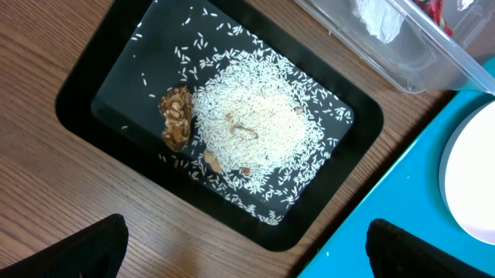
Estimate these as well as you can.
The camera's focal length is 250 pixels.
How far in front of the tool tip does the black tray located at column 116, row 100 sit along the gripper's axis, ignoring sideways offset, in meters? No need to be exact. Estimated 0.18 meters.
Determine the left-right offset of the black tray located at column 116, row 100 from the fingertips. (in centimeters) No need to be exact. Estimate: 14 centimeters to the left.
